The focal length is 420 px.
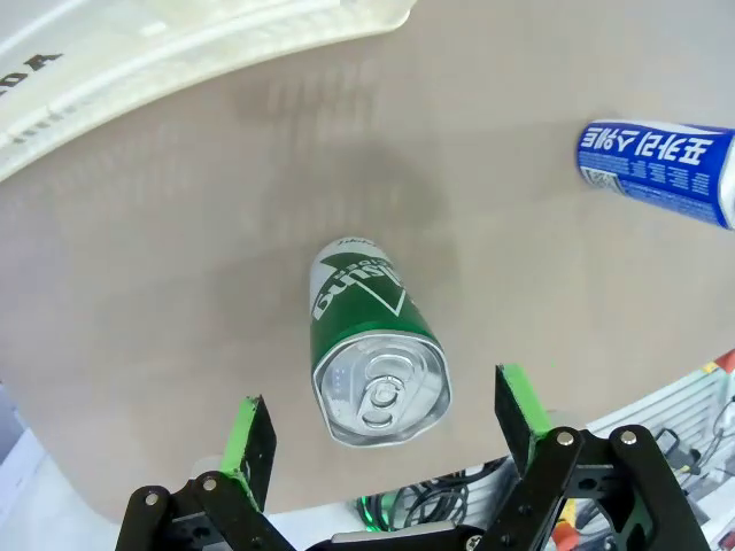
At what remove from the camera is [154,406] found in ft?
0.955

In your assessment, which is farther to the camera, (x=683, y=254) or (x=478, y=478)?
(x=478, y=478)

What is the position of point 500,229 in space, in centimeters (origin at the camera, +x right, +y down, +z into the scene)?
(9.0, -3.6, 27.4)

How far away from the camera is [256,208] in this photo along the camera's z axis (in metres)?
0.251

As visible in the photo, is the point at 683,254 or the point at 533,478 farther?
the point at 683,254

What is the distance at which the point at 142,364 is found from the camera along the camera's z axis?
0.278 meters

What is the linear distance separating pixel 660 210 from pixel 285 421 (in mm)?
352

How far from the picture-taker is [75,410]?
0.935 feet

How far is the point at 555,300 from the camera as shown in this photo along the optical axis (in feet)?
0.979

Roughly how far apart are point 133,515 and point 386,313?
0.108 meters

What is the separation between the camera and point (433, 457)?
337mm

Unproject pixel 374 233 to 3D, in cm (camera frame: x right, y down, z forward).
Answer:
(0.4, -3.1, 26.5)

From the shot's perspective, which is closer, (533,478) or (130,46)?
(533,478)

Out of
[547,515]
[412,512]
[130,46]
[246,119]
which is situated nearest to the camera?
[547,515]

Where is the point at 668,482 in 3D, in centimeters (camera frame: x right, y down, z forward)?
(7.4, 4.9, 7.4)

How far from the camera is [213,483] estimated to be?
3.93 inches

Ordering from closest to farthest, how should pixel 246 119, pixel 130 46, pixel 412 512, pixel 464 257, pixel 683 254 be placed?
pixel 130 46 < pixel 246 119 < pixel 464 257 < pixel 683 254 < pixel 412 512

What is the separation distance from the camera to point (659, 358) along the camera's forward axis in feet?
1.110

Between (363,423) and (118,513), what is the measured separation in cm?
36.6

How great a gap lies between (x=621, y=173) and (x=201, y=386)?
322mm

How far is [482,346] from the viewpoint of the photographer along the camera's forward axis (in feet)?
0.996

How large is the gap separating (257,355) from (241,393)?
36mm

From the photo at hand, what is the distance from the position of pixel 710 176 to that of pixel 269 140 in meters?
0.243
